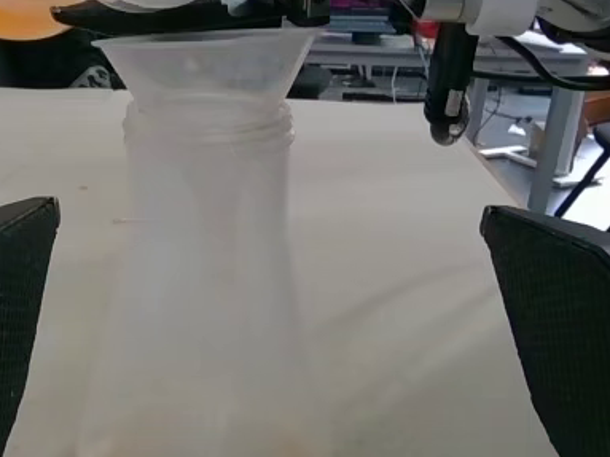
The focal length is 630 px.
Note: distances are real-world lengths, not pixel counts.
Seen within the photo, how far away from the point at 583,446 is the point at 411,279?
0.28 metres

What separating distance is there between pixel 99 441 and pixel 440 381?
0.14m

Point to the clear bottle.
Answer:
[204, 324]

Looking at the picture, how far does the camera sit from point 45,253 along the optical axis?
0.09 meters

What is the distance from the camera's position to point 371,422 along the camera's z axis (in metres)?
0.24

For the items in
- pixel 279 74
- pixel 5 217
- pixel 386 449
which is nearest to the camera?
pixel 5 217

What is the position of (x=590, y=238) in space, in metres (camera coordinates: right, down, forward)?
(0.035, 0.001, 0.083)

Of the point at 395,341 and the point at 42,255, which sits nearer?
the point at 42,255

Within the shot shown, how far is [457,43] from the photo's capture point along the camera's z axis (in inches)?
8.05

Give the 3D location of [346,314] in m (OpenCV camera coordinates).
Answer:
(0.019, 0.042, 0.316)

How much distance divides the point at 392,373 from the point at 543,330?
19.0 centimetres

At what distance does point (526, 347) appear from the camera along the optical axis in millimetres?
96

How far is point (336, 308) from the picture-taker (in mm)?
322

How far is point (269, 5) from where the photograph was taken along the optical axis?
173 millimetres

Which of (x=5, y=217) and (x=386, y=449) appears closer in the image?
(x=5, y=217)

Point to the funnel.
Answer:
(204, 64)

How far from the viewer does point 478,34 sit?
0.18 metres

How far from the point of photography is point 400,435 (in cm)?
23.9
